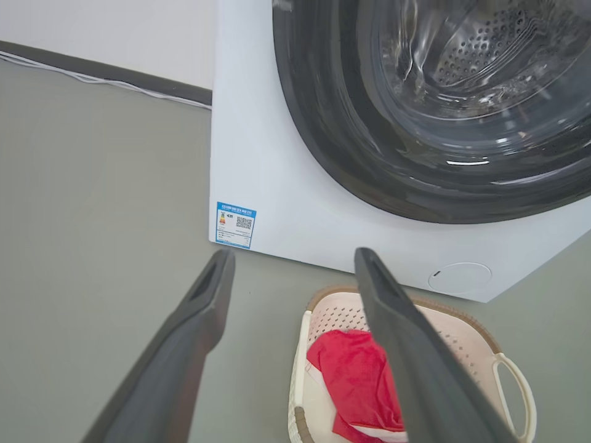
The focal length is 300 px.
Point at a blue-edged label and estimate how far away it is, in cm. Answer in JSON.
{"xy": [236, 217], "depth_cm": 50.2}
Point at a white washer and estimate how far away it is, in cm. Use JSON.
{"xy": [285, 213], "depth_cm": 48.4}
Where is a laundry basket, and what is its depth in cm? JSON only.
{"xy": [335, 311], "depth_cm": 45.3}
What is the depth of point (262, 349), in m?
0.467
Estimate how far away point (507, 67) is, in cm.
33.8
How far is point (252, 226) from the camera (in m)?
0.515
